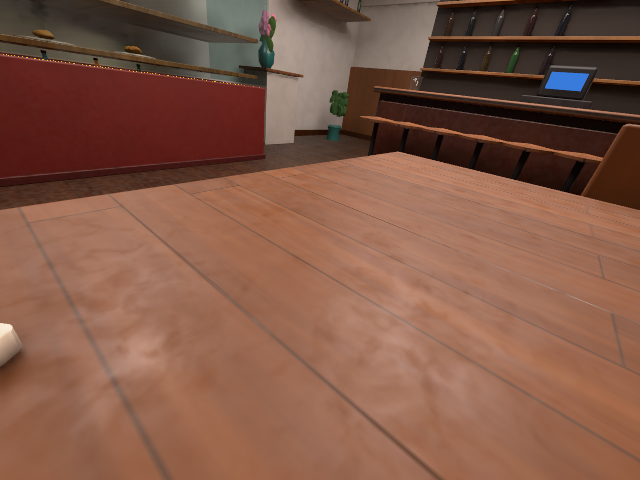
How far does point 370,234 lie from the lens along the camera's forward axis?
0.418m

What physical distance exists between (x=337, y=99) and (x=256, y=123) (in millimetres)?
3003

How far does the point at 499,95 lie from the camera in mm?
3399

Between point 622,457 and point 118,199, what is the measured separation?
0.591 meters

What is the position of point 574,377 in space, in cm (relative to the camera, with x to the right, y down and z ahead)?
(21.1, 11.4, 22.7)

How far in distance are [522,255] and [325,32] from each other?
6816mm

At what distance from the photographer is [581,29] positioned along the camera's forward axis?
2.822 meters

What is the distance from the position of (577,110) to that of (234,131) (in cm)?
334.3

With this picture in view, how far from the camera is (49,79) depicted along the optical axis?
2047mm

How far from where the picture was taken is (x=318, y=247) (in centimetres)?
36.4

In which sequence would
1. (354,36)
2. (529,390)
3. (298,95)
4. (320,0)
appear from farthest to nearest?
1. (354,36)
2. (298,95)
3. (320,0)
4. (529,390)

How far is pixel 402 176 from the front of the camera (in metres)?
0.776

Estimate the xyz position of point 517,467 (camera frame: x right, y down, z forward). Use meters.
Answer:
(0.117, 0.135, 0.163)

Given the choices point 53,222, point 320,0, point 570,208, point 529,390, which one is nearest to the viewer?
point 529,390

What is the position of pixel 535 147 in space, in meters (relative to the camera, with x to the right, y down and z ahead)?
(1.686, -0.724, 2.143)

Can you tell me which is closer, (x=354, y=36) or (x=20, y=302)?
(x=20, y=302)

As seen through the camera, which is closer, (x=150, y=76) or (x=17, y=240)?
(x=17, y=240)

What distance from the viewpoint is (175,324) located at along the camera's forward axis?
224 millimetres

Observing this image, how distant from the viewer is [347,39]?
20.439 feet

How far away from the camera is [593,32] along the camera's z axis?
9.110 feet

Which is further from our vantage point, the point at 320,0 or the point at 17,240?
the point at 320,0

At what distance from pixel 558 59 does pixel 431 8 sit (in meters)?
3.504

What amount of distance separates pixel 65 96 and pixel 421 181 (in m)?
2.833
